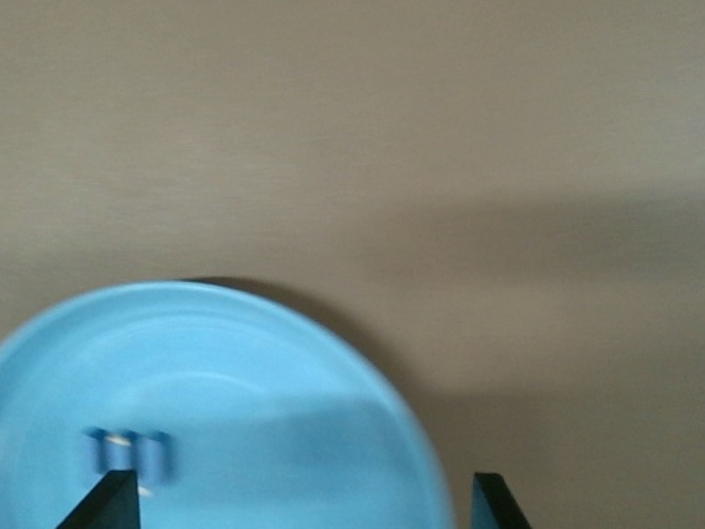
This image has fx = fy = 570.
- Tell me the distance from the viewpoint to the spot at pixel (504, 222). Answer in millimeters. Leave out the unit.
= 214
- Could you estimate how far the bright blue round plate @ (308, 417) is from the camera (millimeters)? Leave out the unit.
= 221
- i need the depth for the spot at pixel (574, 339)
Answer in millimeters. Leave out the unit.
= 216
